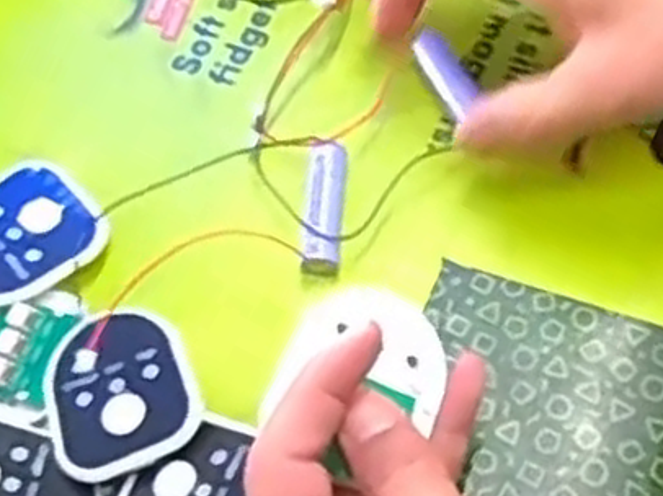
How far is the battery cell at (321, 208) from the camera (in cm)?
40.1
